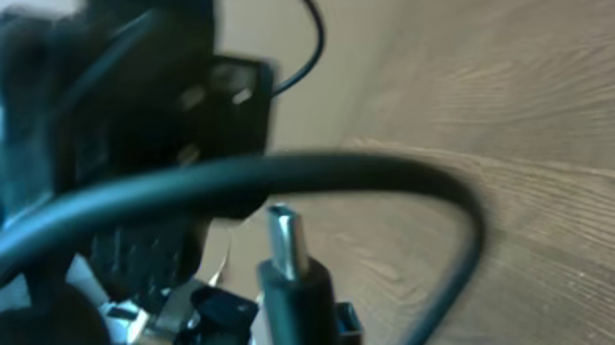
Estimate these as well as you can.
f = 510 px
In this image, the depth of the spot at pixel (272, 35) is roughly 39 inches.
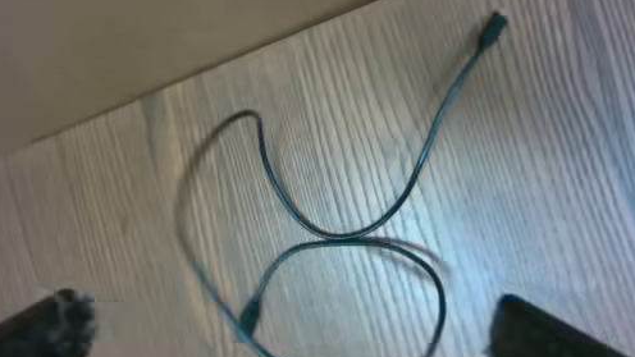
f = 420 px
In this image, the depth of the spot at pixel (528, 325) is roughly 3 inches.
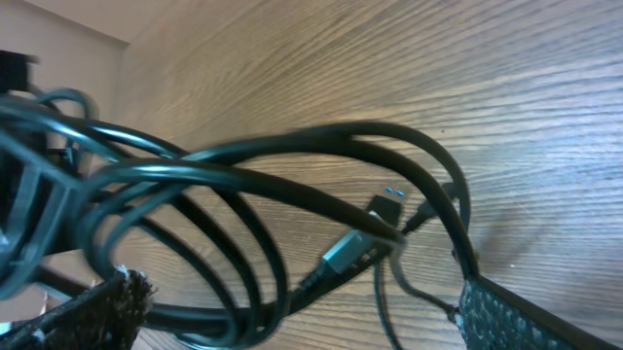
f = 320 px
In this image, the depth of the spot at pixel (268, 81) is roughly 17 inches.
